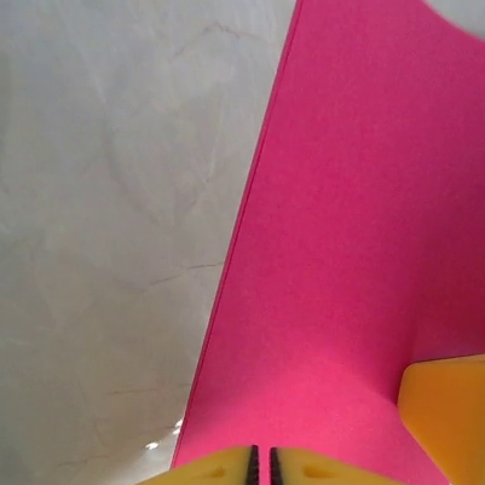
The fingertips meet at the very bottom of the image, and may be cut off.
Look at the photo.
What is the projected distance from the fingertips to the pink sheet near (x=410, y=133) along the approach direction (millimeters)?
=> 53 millimeters
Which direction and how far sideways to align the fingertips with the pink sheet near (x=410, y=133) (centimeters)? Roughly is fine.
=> 4 centimeters to the right
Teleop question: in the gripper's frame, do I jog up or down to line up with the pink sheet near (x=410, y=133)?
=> up
